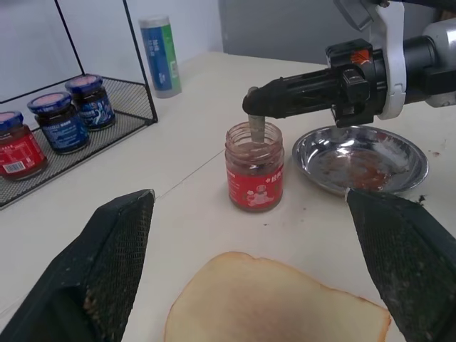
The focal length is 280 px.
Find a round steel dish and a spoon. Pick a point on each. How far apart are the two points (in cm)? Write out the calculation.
Round steel dish: at (361, 159), depth ≈ 33.6 cm
Spoon: at (256, 131), depth ≈ 26.4 cm
Difference across the image ≈ 13.6 cm
Depth difference = 33.6 - 26.4 = 7.2 cm
Straight-line distance = sqrt(difference across the image^2 + depth difference^2) = sqrt(13.6^2 + 7.2^2) = 15.4 cm
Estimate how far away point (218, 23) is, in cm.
86.6
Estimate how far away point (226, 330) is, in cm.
19.3
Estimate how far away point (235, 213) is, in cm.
29.5
